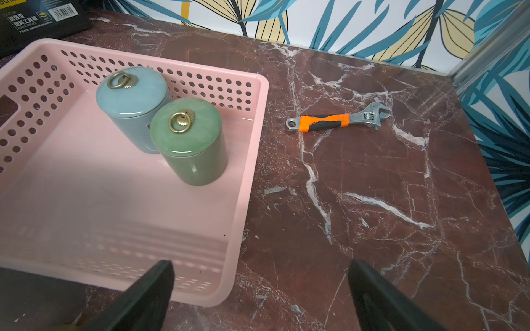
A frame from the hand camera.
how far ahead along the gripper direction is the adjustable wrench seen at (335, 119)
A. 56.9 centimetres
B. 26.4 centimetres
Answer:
B
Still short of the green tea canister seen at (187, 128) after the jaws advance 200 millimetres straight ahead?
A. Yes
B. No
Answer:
B
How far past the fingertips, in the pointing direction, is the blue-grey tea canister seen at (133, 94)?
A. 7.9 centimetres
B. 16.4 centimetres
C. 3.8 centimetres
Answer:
B
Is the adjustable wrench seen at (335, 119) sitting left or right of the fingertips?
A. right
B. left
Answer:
A
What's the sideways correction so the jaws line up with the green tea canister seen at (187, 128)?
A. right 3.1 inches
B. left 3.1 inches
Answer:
B
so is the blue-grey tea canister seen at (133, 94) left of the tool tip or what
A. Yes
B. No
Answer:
A
